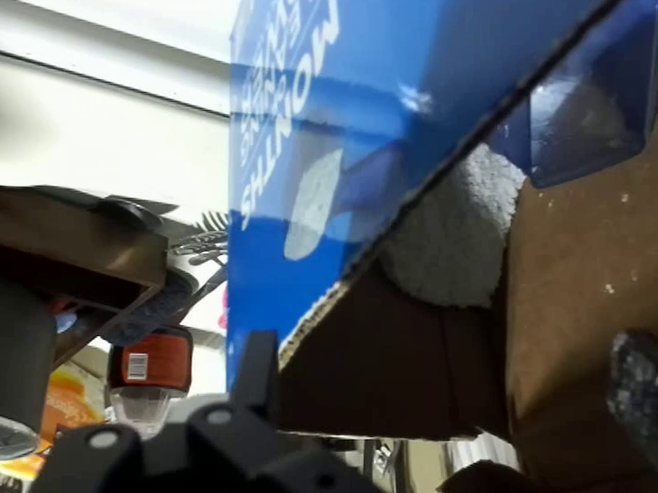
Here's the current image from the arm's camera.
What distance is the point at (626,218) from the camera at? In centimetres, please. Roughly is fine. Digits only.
29
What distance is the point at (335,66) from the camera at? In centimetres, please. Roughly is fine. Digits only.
20
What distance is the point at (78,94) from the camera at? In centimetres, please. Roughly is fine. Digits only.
44
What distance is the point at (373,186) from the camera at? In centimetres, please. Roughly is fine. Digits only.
16
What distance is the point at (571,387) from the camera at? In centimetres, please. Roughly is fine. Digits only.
29
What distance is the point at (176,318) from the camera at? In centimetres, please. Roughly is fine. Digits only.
77
